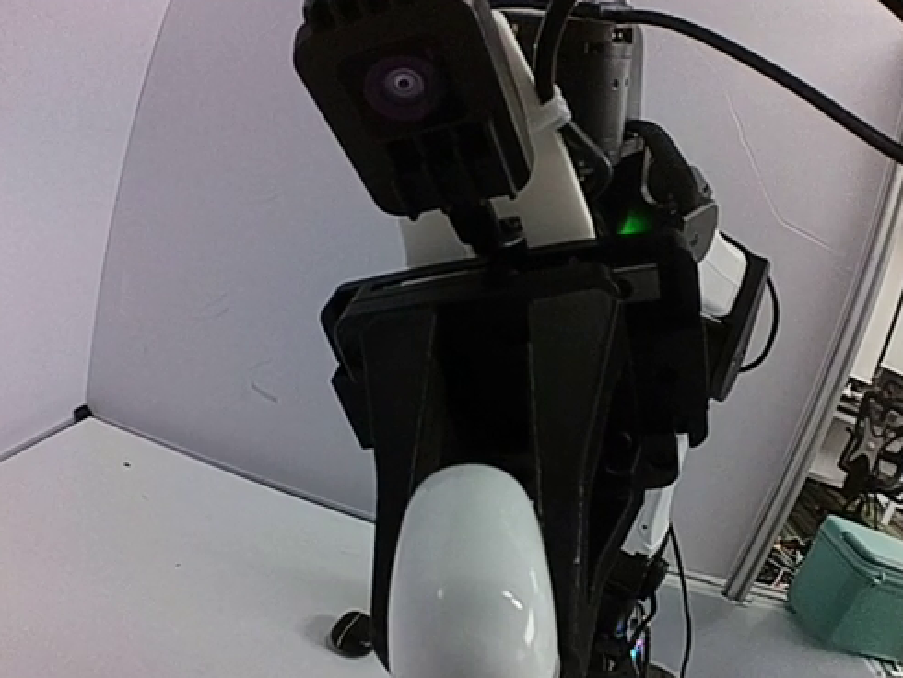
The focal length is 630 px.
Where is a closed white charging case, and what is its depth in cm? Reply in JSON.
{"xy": [472, 638], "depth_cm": 7.1}
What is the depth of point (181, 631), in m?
0.514
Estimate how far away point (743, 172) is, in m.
0.735
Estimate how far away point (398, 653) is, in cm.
7.4
